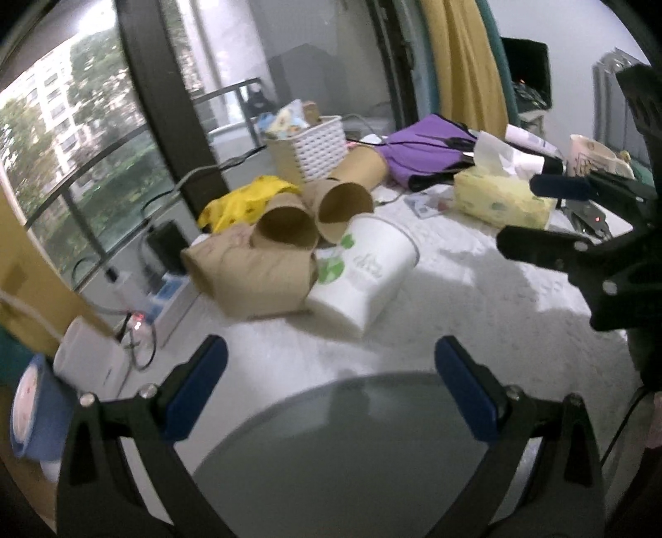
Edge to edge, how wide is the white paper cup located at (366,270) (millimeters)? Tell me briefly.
58mm or so.

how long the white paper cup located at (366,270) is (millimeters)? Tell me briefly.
It comes to about 89mm.

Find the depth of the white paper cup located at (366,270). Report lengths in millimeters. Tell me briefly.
I'd say 178mm.

